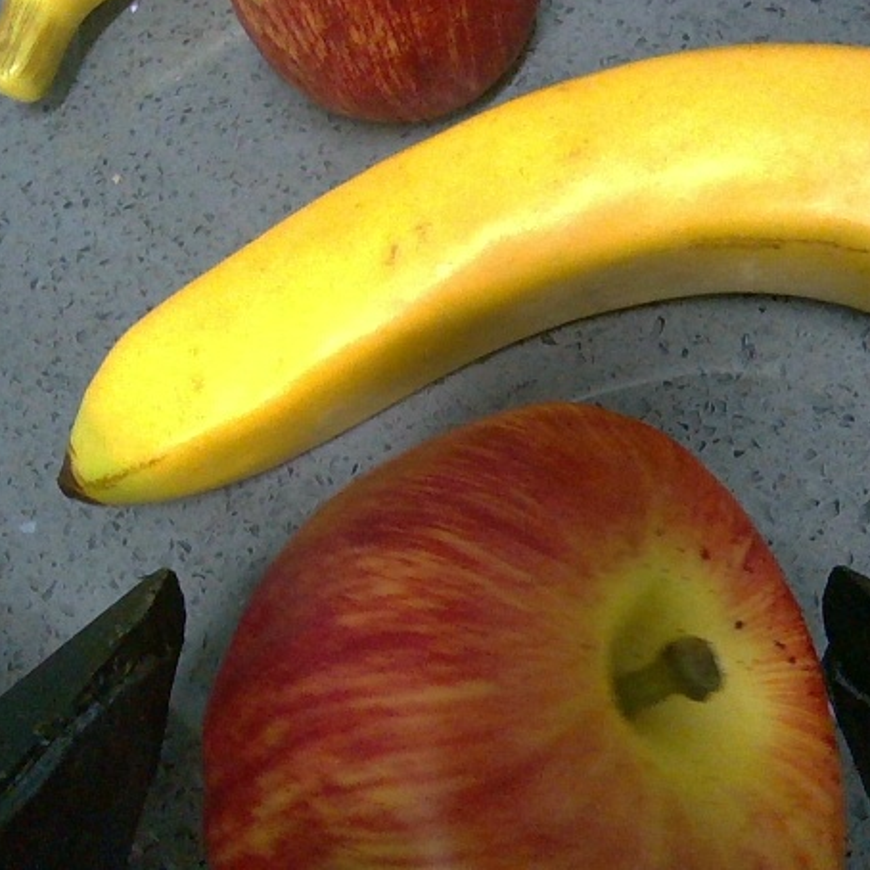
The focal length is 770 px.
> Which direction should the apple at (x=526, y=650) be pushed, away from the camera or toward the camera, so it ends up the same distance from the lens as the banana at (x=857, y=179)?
Away from the camera.
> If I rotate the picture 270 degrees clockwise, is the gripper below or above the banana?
Below.
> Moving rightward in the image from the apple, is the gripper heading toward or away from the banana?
Toward.
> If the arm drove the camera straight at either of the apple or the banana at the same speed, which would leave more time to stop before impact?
The banana.
